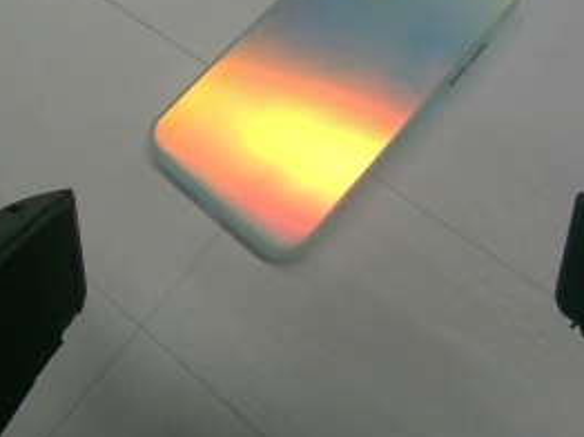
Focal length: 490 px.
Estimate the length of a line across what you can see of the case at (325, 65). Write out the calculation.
Actual span ~ 7.7 cm
Edge pixels: (265, 11), (402, 133)
Apparent span = sqrt((402 - 265)**2 + (133 - 11)**2) = 183 px
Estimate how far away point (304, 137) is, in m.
0.184
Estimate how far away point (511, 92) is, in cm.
18.5
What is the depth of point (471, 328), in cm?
15.9
